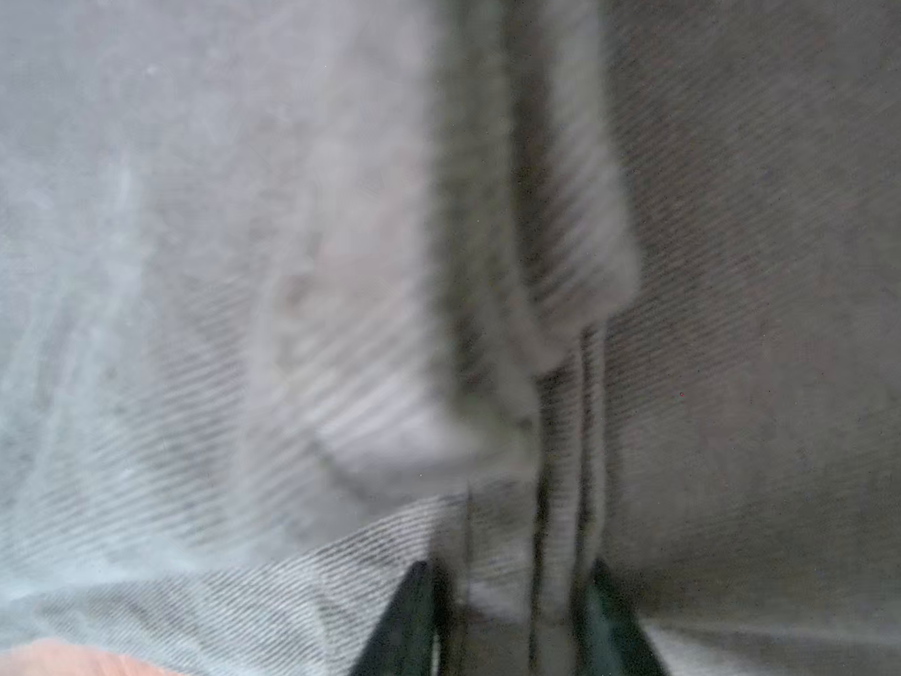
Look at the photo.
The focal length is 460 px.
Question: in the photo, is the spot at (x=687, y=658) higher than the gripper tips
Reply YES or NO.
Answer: NO

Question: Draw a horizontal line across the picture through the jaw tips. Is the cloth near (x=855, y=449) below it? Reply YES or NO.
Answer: NO

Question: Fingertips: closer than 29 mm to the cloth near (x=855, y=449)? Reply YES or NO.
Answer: NO

